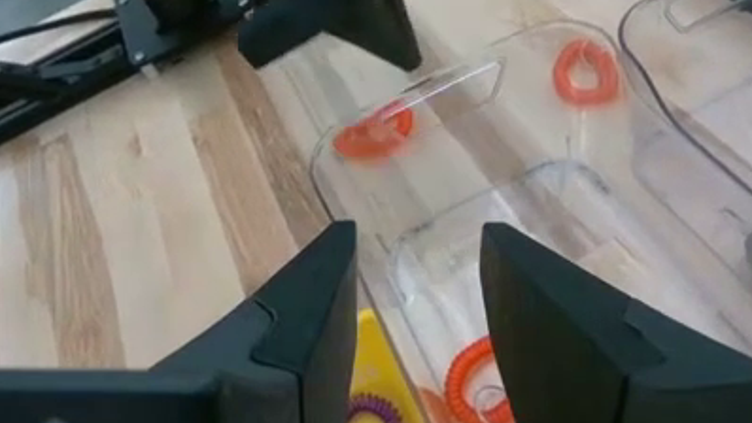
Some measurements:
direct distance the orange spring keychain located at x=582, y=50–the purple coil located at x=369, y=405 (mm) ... 287
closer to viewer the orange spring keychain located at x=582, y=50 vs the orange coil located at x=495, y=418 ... orange coil
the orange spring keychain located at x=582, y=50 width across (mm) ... 43
